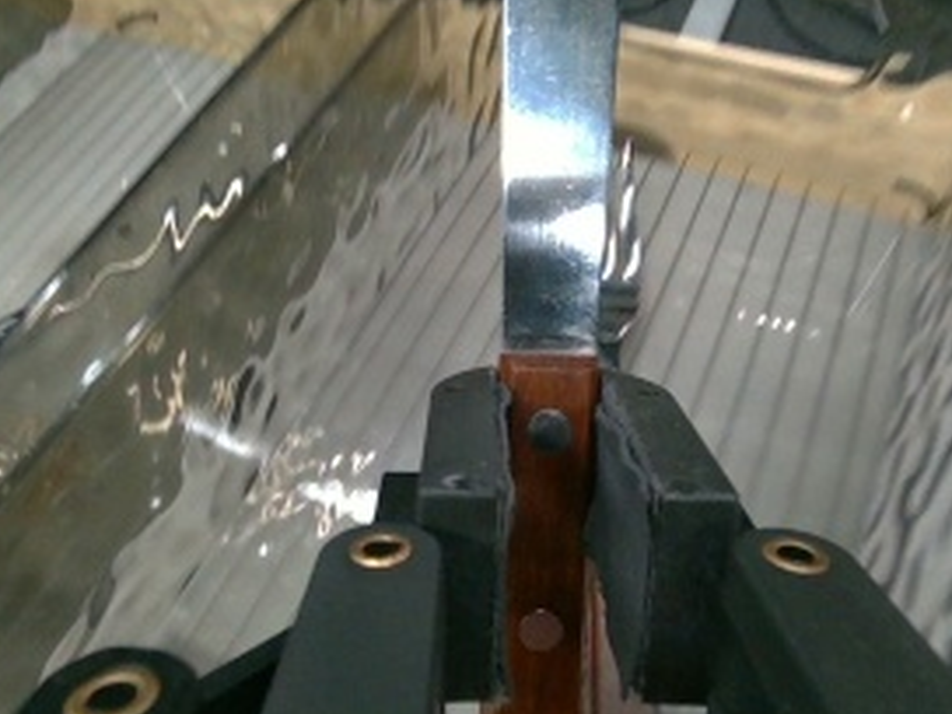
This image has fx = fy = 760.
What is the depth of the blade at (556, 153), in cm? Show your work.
True size ~ 1.2 cm
Endpoints: (501, 152), (610, 154)
Size in the image = sqrt((610 - 501)**2 + (154 - 152)**2) = 109 px
Distance = focal length * true size / size in the image = 760 * 1.2 / 109 = 8.4 cm
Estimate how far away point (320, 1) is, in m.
0.202
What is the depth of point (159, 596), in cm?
18.3
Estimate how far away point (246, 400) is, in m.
0.187
